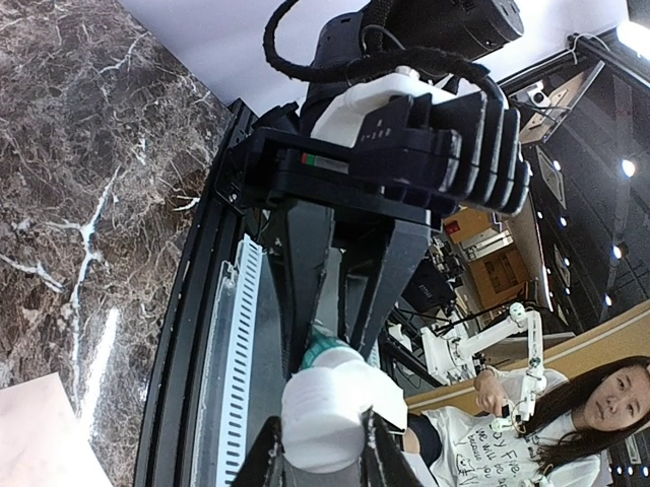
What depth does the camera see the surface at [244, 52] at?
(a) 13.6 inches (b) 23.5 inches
b
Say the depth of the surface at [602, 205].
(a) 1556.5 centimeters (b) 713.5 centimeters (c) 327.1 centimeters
c
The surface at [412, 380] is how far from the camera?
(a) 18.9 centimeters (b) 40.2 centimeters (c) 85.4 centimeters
c
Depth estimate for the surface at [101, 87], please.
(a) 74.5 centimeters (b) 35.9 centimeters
b
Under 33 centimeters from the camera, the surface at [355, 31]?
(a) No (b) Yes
b
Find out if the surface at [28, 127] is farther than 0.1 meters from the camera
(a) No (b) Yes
b
